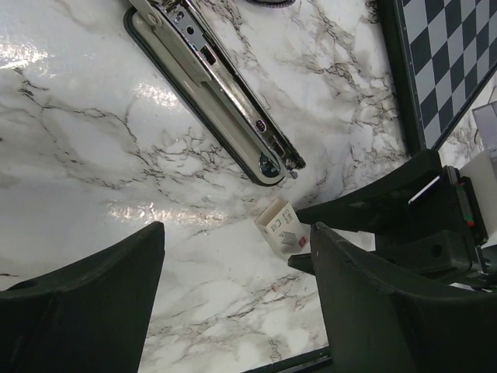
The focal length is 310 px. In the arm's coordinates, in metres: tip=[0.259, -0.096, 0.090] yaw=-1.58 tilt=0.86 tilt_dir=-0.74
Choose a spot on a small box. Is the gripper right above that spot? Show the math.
Small box: pixel (278, 224)
Where the gripper would land: (172, 193)
Gap right in the picture ≈ 0.087 m
Gap up in the picture ≈ -0.041 m
Picture right, in the arm's axes = (cos(yaw), sin(yaw)) = (cos(-1.58), sin(-1.58)) = (-0.009, -1.000)
Picture up, in the arm's axes = (-sin(yaw), cos(yaw)) = (1.000, -0.009)
Move = gap right * picture right + gap up * picture up = 0.087 * (-0.009, -1.000) + (-0.041) * (1.000, -0.009) = (-0.042, -0.087) m
Target = tip + move = (0.259, -0.096) + (-0.042, -0.087) = (0.217, -0.183) m
Distance to move = sqrt((-0.042)^2 + (-0.087)^2) = 0.097 m
Lined up (within 0.02 m)? 0.097 >= 0.02, so no
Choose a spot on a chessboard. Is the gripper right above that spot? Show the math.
Chessboard: pixel (440, 42)
Where the gripper would land: (172, 193)
Gap right in the picture ≈ 0.307 m
Gap up in the picture ≈ 0.124 m
Picture right, in the arm's axes = (cos(yaw), sin(yaw)) = (cos(-1.58), sin(-1.58)) = (-0.009, -1.000)
Picture up, in the arm's axes = (-sin(yaw), cos(yaw)) = (1.000, -0.009)
Move = gap right * picture right + gap up * picture up = 0.307 * (-0.009, -1.000) + 0.124 * (1.000, -0.009) = (0.121, -0.308) m
Target = tip + move = (0.259, -0.096) + (0.121, -0.308) = (0.380, -0.404) m
Distance to move = sqrt(0.121^2 + (-0.308)^2) = 0.331 m
Lined up (within 0.02 m)? 0.331 >= 0.02, so no
